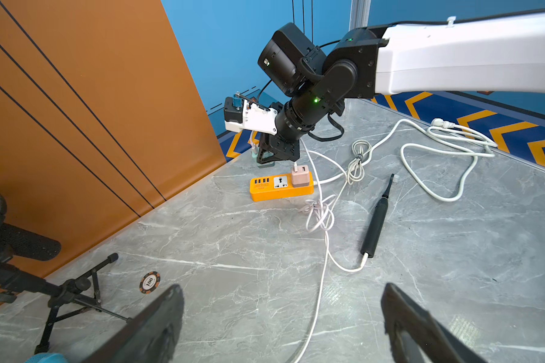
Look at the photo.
Measure the sideways offset of the orange power strip at pixel <268, 187> from the jaws. Tell me briefly.
Answer:
For the orange power strip at pixel <268, 187>: 1.5 inches to the left.
If I'm looking through this camera, how far away is the orange power strip at pixel <268, 187>? Tell me briefly.
Answer:
Somewhere near 19.8 inches.
